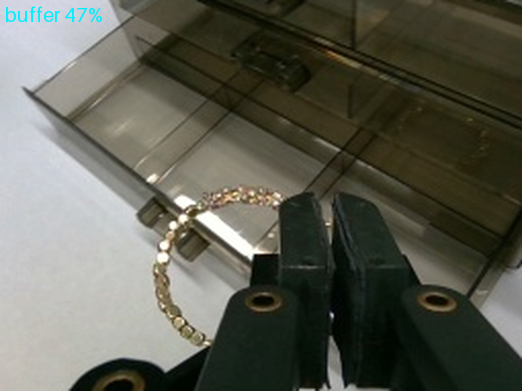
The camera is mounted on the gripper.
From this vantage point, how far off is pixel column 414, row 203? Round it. Around 19 cm
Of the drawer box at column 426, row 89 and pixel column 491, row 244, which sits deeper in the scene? Pixel column 491, row 244
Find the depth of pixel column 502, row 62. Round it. Around 11 cm
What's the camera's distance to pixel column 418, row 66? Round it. Around 13 cm
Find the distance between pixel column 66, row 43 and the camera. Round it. Around 30 cm
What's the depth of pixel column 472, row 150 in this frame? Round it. Around 14 cm
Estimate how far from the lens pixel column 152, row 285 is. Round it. Around 19 cm
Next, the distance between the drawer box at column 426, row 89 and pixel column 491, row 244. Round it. Around 7 cm
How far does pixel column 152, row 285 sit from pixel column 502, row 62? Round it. Around 15 cm
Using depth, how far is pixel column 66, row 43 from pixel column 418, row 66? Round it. Around 25 cm
